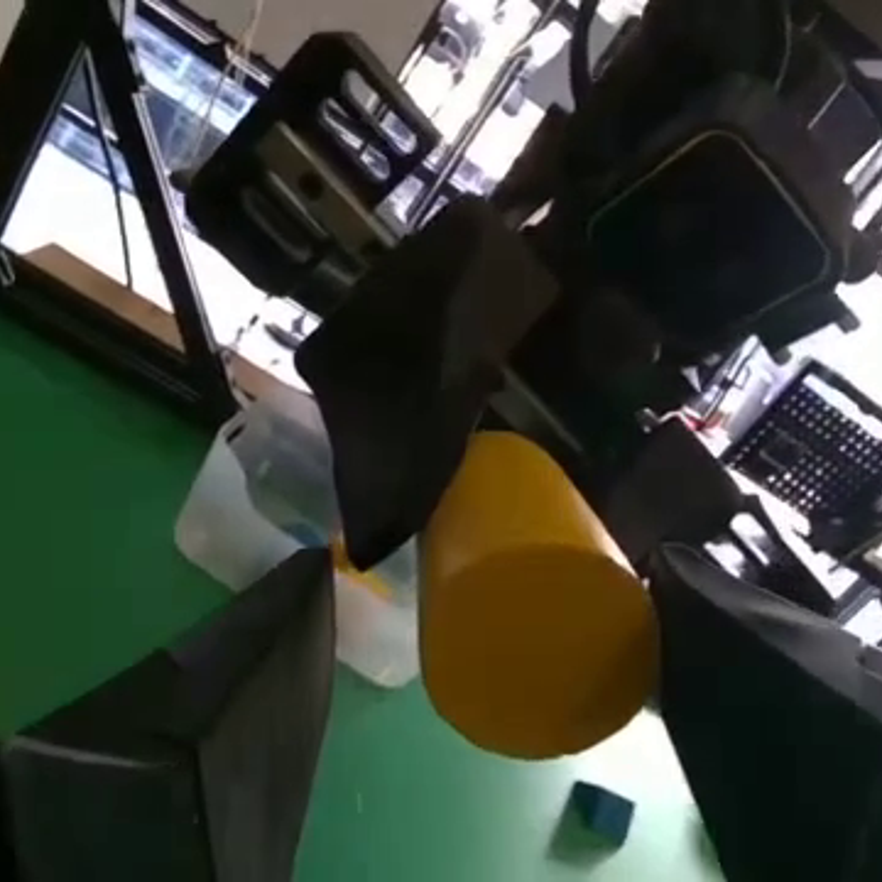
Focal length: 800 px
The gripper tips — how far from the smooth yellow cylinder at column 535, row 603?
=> 0.013 m.
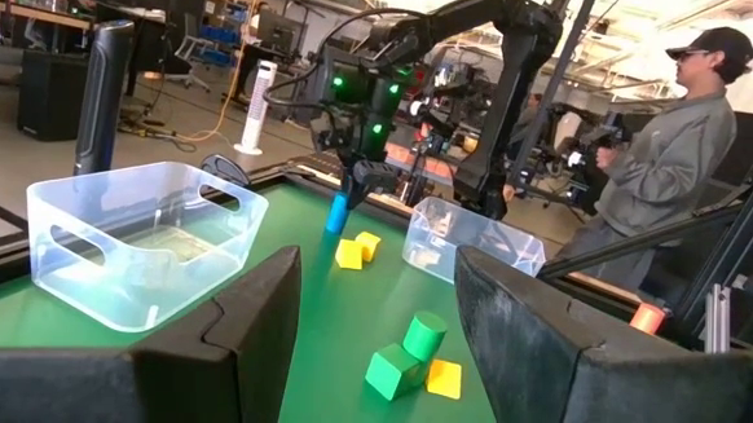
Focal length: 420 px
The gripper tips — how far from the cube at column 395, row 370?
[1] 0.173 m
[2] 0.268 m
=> [2] 0.268 m
